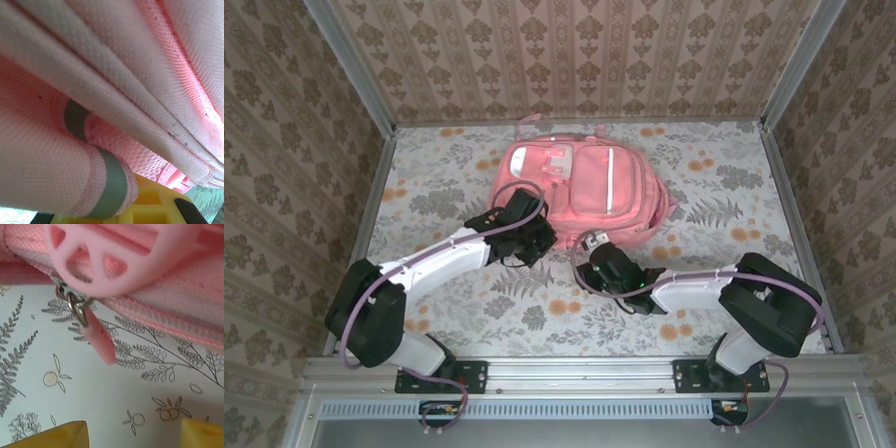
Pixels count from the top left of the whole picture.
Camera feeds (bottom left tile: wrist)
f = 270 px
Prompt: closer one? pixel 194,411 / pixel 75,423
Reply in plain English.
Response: It looks like pixel 75,423 is nearer.

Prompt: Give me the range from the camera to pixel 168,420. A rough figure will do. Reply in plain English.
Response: Close to 123 mm.

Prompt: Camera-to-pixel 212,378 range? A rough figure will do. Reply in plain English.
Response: Pixel 212,378 sits about 123 mm away.

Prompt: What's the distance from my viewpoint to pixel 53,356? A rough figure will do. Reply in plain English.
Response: The depth is 150 mm.

